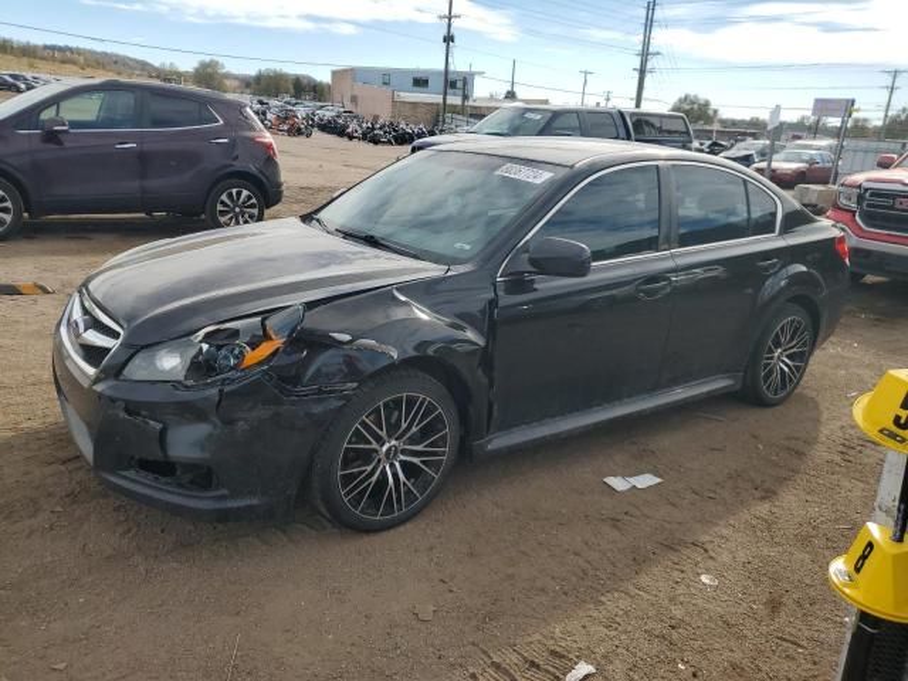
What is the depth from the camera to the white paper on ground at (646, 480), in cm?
403.5
